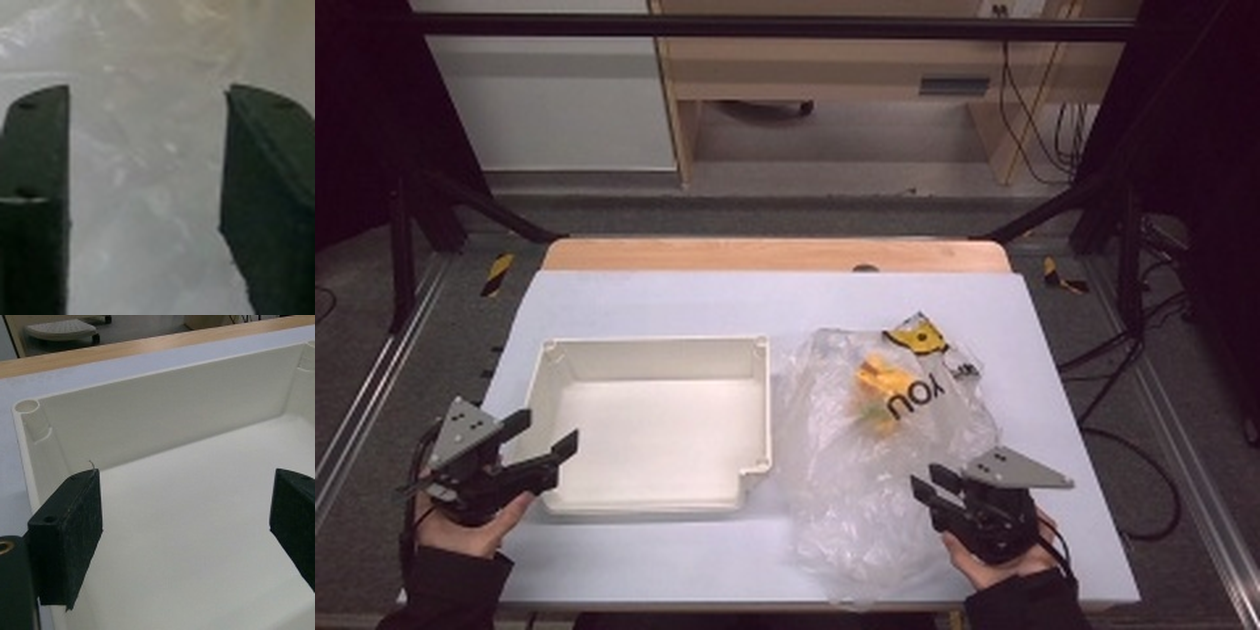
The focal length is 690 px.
Please give distance of the surface at (x=105, y=237) from the surface at (x=203, y=234). Give it in m.
=> 0.025
Please give distance of the surface at (x=193, y=114) from the surface at (x=93, y=93). Give it in m.
=> 0.031
Please give distance of the surface at (x=114, y=146) from the surface at (x=152, y=105). Give it in m.
=> 0.019
